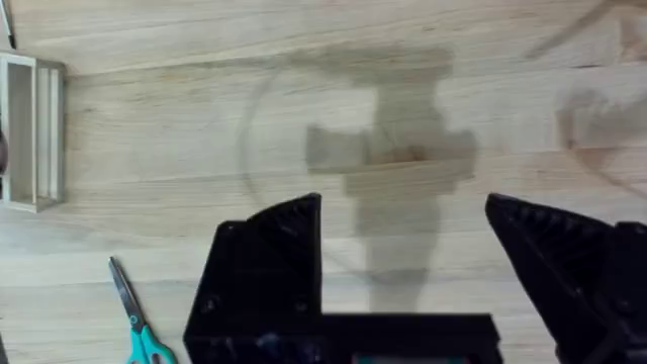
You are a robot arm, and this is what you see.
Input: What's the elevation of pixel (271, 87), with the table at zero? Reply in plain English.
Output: Relative to the table, the height of pixel (271, 87) is 0.0 centimetres.
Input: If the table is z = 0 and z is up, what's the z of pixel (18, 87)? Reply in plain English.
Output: Relative to the table, the height of pixel (18, 87) is 3.2 centimetres.
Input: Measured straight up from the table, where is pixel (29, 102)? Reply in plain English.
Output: Pixel (29, 102) is 2.3 centimetres above the table.
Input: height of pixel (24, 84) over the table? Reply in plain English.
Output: Measured up from the table, pixel (24, 84) is at 2.8 centimetres.
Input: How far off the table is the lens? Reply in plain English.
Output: The camera is 44.7 centimetres above the table.
